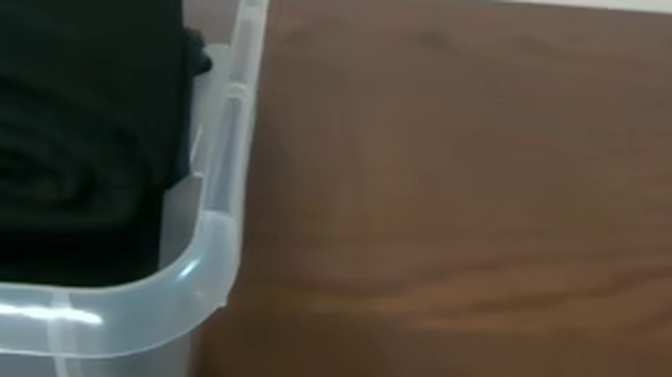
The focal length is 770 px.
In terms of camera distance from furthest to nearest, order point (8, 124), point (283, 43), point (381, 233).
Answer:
point (283, 43) → point (381, 233) → point (8, 124)

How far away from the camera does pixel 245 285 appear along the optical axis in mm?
343

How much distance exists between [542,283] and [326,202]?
10.9 cm

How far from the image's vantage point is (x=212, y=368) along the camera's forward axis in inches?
12.11

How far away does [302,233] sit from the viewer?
37.4 cm

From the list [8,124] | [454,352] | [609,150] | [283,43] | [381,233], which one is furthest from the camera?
[283,43]

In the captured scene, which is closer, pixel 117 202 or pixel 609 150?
pixel 117 202

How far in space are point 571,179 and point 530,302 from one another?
0.105 m

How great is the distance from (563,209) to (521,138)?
64 mm

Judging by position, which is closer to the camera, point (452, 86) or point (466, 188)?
point (466, 188)

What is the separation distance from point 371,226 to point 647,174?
16.8cm

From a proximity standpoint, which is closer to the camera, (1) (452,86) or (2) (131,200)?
(2) (131,200)

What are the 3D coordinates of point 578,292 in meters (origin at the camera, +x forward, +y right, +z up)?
(0.361, 0.108, -0.046)

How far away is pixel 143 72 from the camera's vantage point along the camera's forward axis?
0.229 m

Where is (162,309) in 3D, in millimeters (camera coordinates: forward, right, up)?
(154, -34, -23)

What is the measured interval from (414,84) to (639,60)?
0.179m

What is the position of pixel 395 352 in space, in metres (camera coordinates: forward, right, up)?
(0.324, 0.023, -0.065)

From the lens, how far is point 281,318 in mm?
331

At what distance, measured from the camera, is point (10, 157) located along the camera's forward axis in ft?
0.657

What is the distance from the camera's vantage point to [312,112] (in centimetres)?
45.9

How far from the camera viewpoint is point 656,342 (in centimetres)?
34.3

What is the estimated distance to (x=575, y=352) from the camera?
1.093 ft

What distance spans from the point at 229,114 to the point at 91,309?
0.074m
